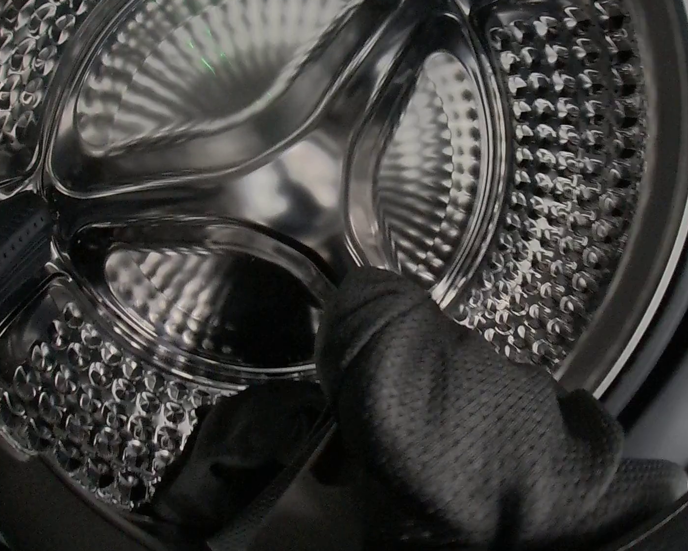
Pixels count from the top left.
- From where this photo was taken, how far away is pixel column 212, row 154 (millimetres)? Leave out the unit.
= 176
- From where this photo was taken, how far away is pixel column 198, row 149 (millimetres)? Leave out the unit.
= 173
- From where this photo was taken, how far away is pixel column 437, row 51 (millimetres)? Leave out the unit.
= 187
